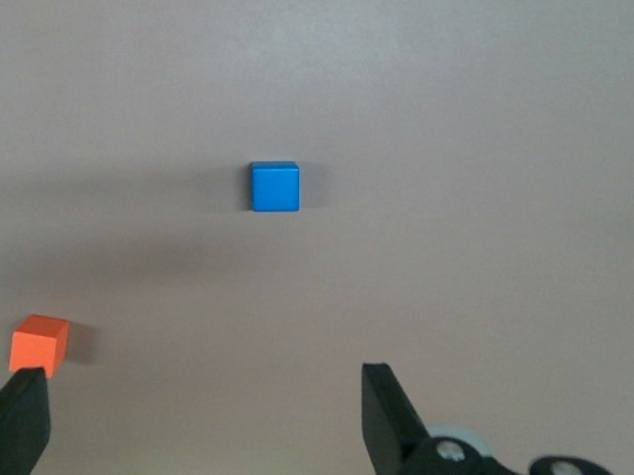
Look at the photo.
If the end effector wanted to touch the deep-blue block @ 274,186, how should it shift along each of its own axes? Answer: right by 5.1 centimetres, up by 0.5 centimetres, forward by 40.9 centimetres
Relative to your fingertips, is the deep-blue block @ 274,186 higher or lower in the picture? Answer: higher
